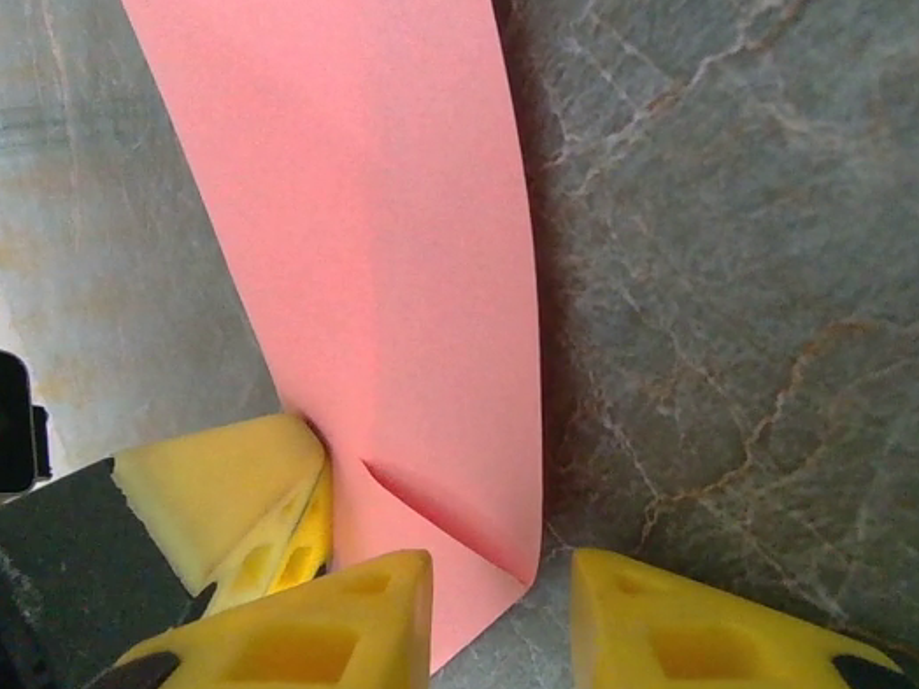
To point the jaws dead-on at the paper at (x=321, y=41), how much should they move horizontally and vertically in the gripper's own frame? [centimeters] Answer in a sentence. The gripper should go 2.9 cm to the left and 6.6 cm up.
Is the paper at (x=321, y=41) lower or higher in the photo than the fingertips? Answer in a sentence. The paper at (x=321, y=41) is higher in the photo.
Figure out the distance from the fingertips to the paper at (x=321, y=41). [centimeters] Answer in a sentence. The separation between the fingertips and the paper at (x=321, y=41) measures 8.6 cm.
